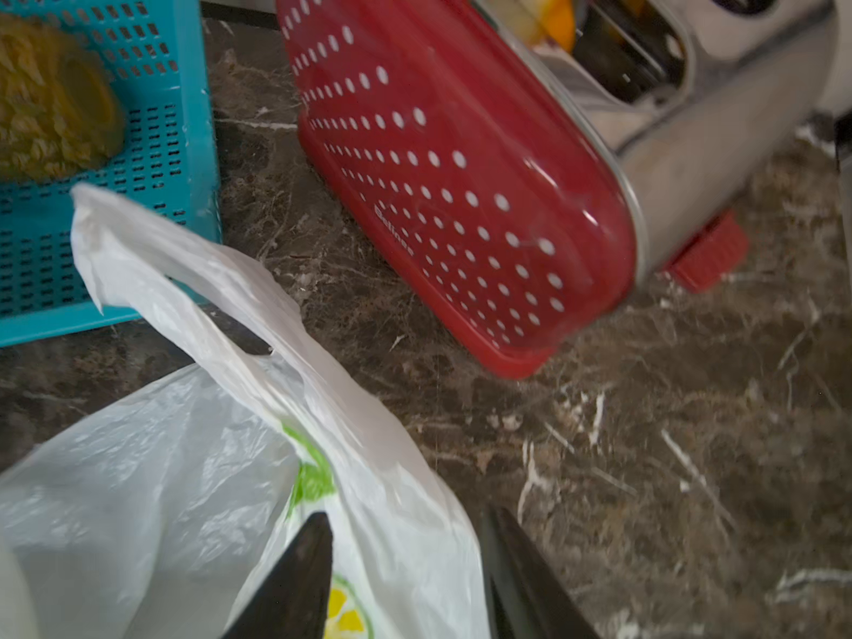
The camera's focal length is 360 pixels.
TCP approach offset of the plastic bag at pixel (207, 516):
10.3 centimetres.
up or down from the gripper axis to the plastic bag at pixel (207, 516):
Down.
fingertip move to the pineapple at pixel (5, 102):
26.1 centimetres to the left, 10.2 centimetres up, 20.1 centimetres forward.
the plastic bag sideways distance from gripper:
14.0 centimetres to the left.
